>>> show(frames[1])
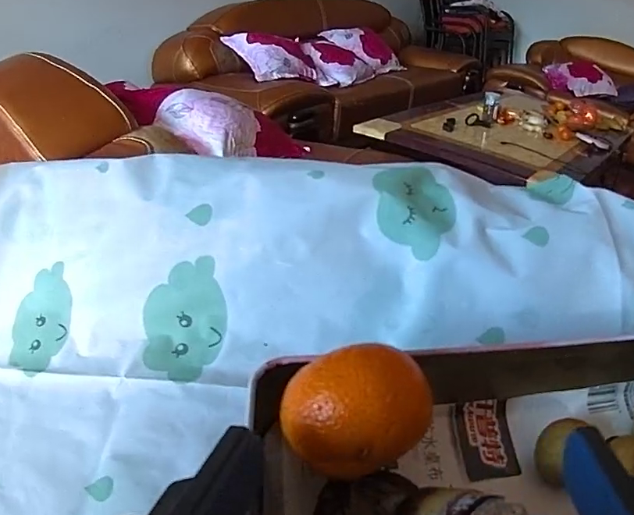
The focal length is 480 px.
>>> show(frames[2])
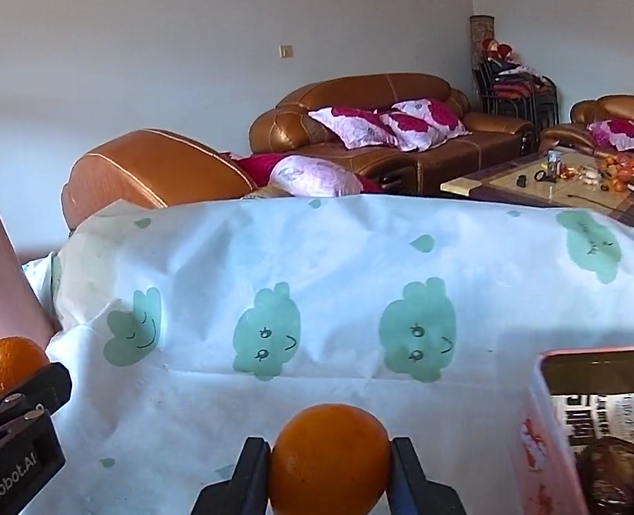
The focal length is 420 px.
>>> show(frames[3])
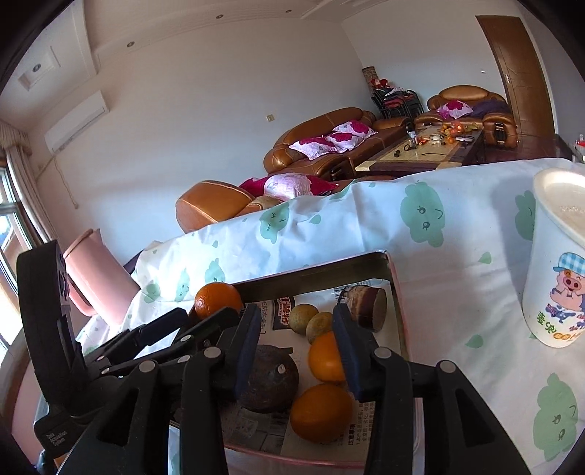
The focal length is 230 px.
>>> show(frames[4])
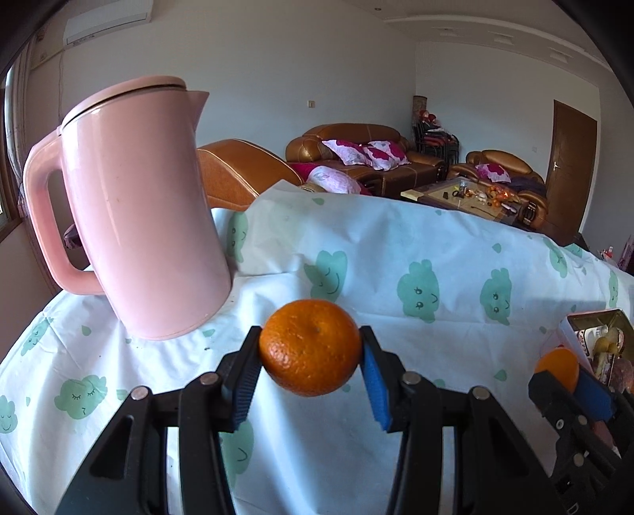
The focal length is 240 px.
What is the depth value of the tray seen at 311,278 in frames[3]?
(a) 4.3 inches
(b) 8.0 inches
(b) 8.0 inches
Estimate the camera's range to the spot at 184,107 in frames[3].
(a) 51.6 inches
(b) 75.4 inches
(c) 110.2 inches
(b) 75.4 inches
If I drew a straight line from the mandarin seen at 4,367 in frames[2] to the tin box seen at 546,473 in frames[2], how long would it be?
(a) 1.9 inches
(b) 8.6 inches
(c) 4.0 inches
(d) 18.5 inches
(b) 8.6 inches
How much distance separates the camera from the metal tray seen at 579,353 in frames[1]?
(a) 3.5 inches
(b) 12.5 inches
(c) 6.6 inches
(c) 6.6 inches
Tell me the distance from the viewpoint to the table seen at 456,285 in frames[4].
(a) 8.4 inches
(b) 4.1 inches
(a) 8.4 inches
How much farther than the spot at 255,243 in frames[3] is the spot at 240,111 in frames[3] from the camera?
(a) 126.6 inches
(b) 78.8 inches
(b) 78.8 inches
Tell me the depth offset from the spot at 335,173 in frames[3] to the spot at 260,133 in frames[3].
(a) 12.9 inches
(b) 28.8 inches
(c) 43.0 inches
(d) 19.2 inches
(d) 19.2 inches
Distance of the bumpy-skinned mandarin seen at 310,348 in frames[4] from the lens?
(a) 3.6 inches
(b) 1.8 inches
(a) 3.6 inches
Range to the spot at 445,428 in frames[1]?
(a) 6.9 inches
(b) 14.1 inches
(a) 6.9 inches
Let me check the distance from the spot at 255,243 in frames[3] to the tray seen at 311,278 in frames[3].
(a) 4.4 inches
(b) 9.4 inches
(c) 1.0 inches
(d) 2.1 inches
(a) 4.4 inches
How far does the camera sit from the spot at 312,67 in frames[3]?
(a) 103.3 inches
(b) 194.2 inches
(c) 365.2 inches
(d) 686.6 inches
(a) 103.3 inches
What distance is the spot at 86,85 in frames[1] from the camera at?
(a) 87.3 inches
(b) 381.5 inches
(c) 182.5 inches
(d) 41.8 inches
(d) 41.8 inches
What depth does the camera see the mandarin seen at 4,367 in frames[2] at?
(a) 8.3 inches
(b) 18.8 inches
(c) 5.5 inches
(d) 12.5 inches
(c) 5.5 inches
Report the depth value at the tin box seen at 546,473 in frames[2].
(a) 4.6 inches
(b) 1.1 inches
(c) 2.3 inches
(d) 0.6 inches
(a) 4.6 inches
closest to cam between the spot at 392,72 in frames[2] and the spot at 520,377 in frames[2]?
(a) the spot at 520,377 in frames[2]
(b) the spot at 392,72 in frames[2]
(a) the spot at 520,377 in frames[2]
